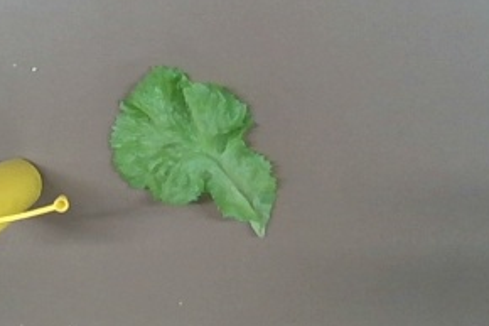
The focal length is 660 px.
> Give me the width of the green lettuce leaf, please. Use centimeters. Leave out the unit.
14.2
